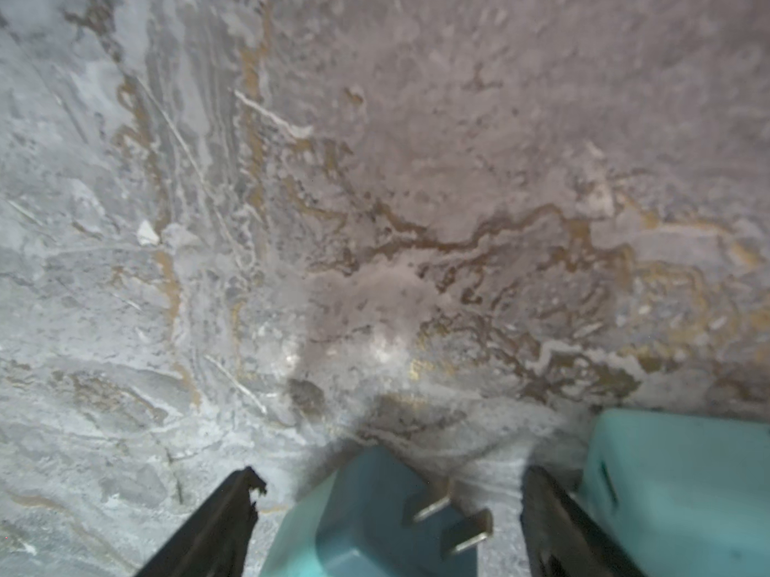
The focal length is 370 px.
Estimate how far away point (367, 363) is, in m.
0.094
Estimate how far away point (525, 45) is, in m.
0.063
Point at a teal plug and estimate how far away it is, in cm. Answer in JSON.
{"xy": [372, 551], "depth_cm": 8.1}
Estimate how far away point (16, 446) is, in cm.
14.3
